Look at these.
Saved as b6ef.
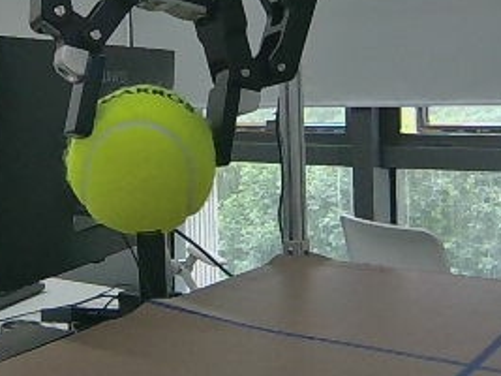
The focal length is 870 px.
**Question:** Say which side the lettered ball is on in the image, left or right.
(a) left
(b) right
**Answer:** (a)

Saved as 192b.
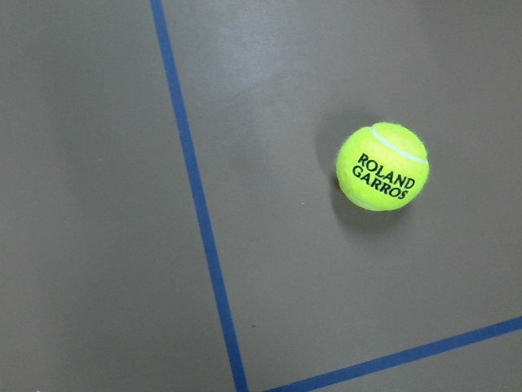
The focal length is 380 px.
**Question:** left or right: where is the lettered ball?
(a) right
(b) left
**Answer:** (a)

